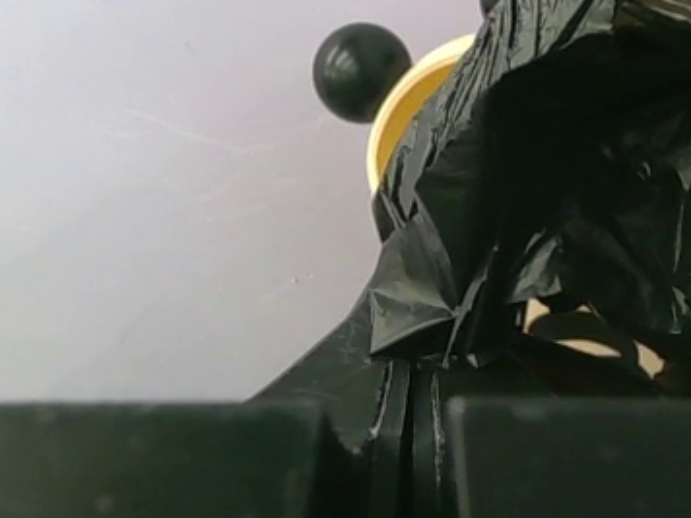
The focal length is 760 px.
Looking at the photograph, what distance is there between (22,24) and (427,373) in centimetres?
64.6

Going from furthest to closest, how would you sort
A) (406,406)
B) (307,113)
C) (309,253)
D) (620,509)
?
(309,253), (307,113), (406,406), (620,509)

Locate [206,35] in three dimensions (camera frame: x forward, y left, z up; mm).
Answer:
(661, 120, 194)

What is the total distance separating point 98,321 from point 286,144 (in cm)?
25.1

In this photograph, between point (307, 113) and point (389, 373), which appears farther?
point (307, 113)

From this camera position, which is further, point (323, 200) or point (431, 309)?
point (323, 200)

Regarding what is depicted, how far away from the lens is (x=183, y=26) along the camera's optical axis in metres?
0.655

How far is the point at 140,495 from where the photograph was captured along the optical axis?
3.4 cm

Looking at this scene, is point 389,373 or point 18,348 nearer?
point 389,373

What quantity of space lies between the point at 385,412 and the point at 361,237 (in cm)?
68.6

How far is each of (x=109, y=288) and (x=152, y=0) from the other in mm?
274

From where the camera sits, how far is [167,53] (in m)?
0.664

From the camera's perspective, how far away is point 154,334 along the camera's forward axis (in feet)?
2.560

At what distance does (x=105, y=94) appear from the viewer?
26.47 inches

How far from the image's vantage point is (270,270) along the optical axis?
76.7 centimetres

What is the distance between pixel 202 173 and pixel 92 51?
0.141 meters

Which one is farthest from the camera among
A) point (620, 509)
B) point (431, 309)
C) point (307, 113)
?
point (307, 113)

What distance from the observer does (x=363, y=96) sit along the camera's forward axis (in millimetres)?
537

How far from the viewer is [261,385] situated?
0.822 m

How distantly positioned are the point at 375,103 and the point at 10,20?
32.2 centimetres

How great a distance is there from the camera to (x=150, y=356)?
79.1 centimetres

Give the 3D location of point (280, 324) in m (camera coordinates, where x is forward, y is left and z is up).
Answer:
(0.795, 0.064, -0.065)

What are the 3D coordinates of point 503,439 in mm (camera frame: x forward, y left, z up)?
(34, -7, -8)
